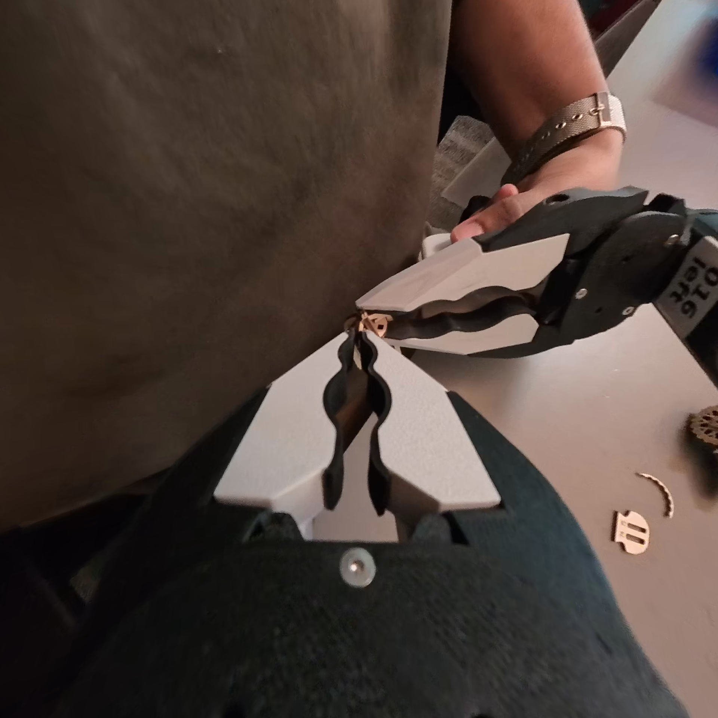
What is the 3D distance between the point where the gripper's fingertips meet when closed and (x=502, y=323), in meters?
0.079

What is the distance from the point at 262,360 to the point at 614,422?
10.47 inches

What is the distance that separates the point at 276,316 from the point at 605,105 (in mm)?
231

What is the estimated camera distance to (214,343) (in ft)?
0.478

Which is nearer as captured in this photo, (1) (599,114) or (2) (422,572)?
(2) (422,572)

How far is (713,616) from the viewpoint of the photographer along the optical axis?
0.201 metres

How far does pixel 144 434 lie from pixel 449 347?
0.521ft

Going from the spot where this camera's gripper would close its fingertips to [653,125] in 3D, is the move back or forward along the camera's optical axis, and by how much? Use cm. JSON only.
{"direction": "forward", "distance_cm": 15.6}

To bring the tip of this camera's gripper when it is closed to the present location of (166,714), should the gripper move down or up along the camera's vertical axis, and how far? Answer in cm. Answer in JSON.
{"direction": "down", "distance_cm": 5.8}

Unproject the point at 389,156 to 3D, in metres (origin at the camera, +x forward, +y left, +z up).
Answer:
(0.179, -0.018, 0.120)

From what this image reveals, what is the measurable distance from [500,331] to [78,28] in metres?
0.188

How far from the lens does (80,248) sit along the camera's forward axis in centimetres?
9.2

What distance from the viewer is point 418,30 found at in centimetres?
15.5

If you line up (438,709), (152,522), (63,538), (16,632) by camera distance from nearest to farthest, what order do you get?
(438,709), (152,522), (16,632), (63,538)

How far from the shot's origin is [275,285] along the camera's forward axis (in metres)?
0.158

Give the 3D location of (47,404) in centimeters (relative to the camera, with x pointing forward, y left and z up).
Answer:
(10.4, 10.8, -1.6)

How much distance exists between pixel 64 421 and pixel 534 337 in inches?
8.87

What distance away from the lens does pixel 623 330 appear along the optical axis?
0.831 ft

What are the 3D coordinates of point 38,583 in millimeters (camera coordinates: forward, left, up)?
(185, 197, -138)

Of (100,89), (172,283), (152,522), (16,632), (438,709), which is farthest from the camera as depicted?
(16,632)

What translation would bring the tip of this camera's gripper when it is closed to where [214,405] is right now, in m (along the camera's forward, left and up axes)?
(0.012, 0.079, -0.040)

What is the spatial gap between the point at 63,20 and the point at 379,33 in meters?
0.125

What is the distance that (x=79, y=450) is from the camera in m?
0.120

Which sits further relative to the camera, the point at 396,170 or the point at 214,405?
the point at 396,170

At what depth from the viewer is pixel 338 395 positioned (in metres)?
0.103

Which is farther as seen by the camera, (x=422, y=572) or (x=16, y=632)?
(x=16, y=632)

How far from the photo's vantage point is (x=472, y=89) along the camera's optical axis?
0.244 meters
